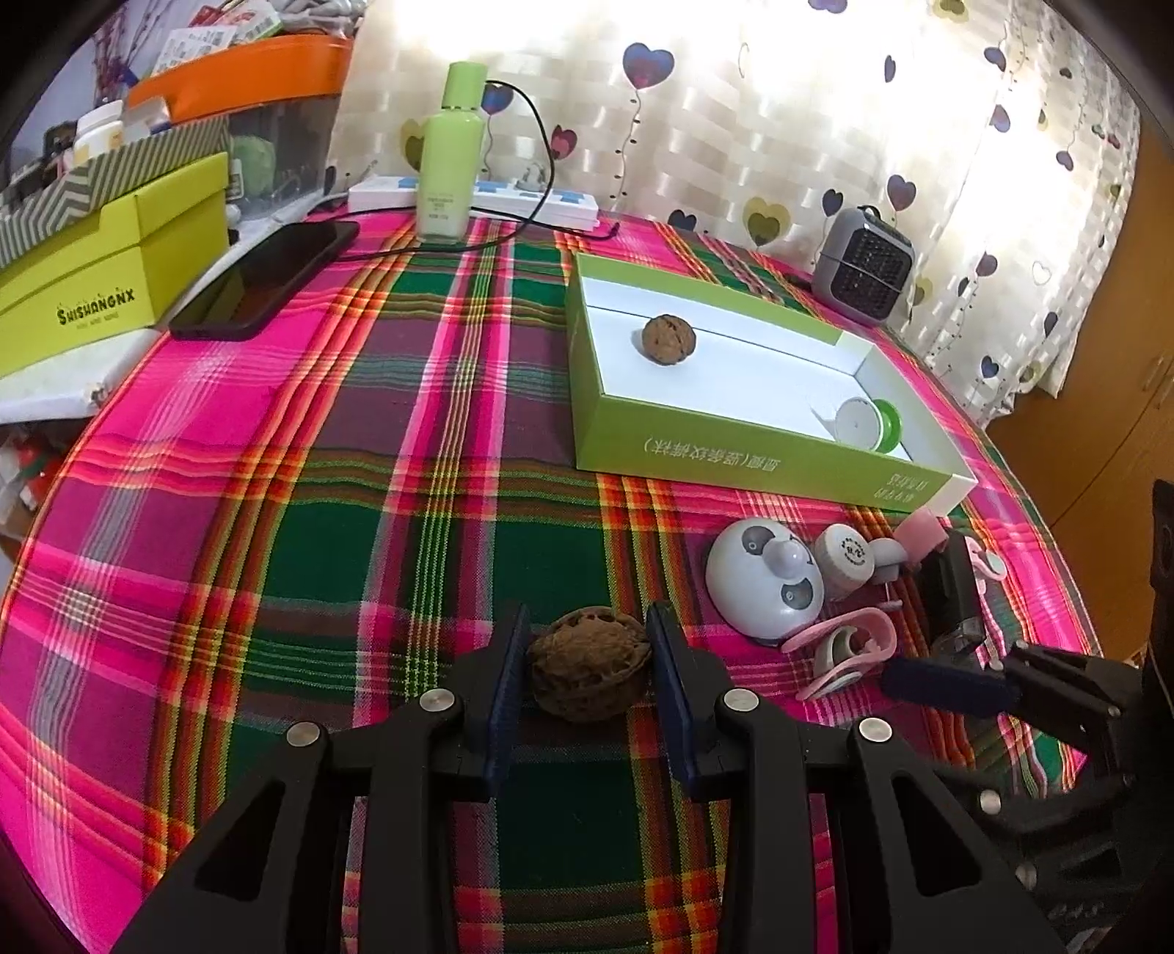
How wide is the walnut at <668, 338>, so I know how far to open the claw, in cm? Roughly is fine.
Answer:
3 centimetres
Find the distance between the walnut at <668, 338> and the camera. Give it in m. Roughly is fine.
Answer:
0.22 metres
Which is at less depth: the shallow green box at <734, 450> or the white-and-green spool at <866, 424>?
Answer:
The shallow green box
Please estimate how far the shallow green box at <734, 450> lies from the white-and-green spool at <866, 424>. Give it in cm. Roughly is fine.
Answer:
11 centimetres
